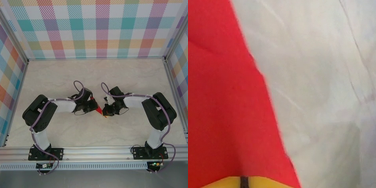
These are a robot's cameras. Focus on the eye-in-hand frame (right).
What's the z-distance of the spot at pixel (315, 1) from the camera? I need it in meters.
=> I'd say 0.100 meters.
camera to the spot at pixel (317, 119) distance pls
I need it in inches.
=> I'd estimate 4.5 inches.
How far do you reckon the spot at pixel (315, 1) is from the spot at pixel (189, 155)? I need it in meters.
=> The distance is about 0.061 meters.
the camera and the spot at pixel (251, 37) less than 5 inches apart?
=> yes
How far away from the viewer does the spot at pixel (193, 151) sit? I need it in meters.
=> 0.078 meters, roughly.
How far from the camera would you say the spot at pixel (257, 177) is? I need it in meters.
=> It's about 0.088 meters away.
